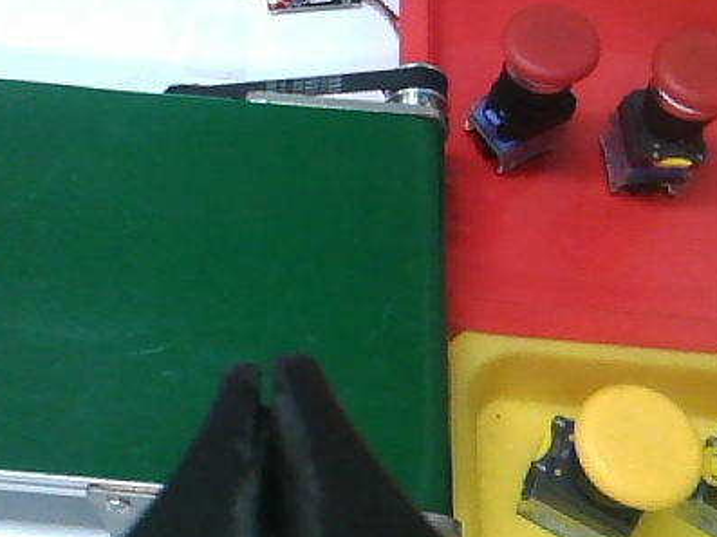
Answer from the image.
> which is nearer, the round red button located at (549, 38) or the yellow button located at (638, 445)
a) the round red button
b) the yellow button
b
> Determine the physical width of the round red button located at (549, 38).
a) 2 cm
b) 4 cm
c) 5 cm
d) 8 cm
b
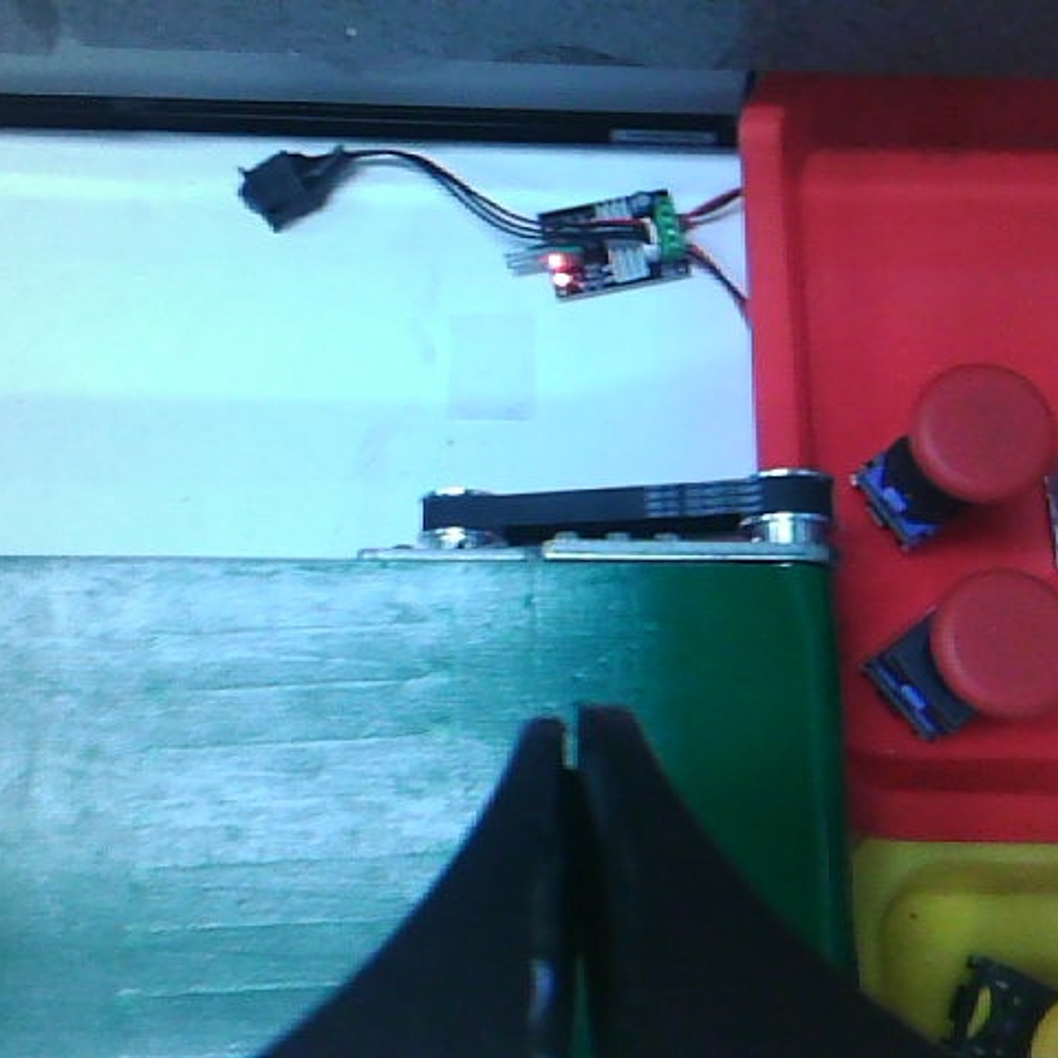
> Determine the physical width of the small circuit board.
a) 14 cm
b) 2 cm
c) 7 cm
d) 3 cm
d
